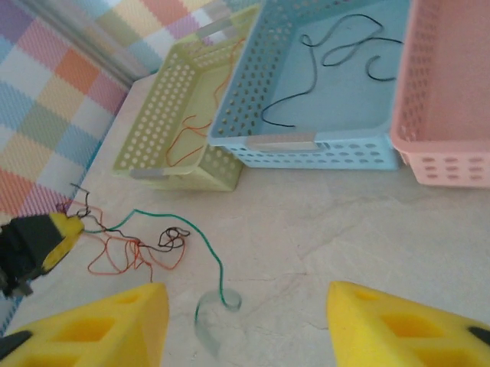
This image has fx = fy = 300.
**Is the blue basket seen at column 342, row 118 less than 700 mm away from the gripper tips or not? (yes/no)**
yes

**Compute the distance along the gripper's forward axis from the finger tips to the pink basket seen at column 441, row 118. Tell me briefly.**
225 mm or so.

**Q: lateral offset of the pink basket seen at column 441, row 118 from the end effector's fingertips. Tell me briefly.**
Just about 194 mm to the right.

